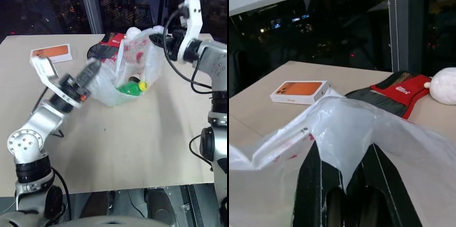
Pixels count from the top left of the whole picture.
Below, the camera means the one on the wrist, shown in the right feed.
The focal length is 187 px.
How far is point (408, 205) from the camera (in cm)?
5.8
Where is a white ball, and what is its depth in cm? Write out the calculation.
Pixel: (451, 85)
Endpoints: (449, 68), (449, 104)
Size in pixels = 104 - 68 = 36 px
Real size ≈ 7.4 cm
Depth = focal length × real size / size in pixels = 187 × 7.4 / 36 = 38.4 cm
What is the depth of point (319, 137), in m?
0.072
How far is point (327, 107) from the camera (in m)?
0.083
